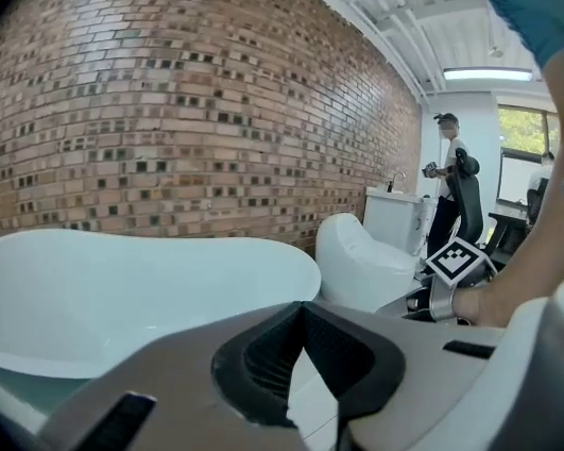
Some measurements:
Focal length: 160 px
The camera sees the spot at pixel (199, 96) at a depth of 59.6 centimetres.
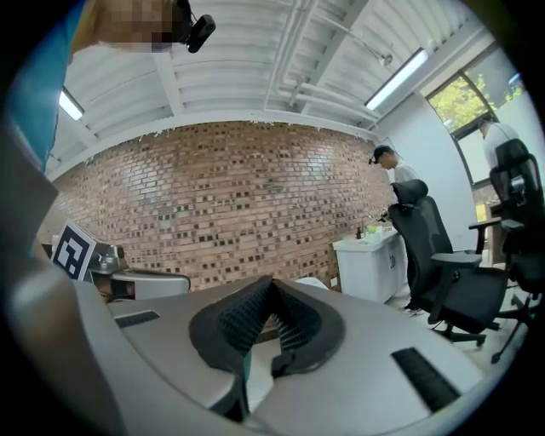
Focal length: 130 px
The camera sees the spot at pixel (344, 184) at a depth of 159.2 centimetres.
